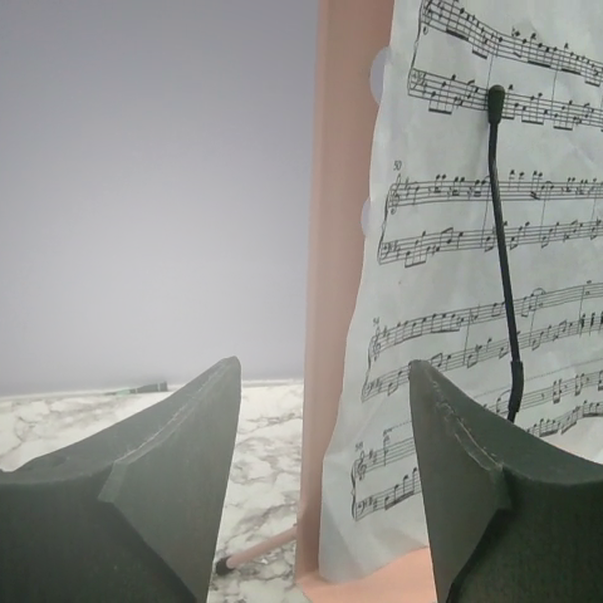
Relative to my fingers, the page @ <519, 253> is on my right.
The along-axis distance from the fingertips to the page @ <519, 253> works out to 3.3 inches.
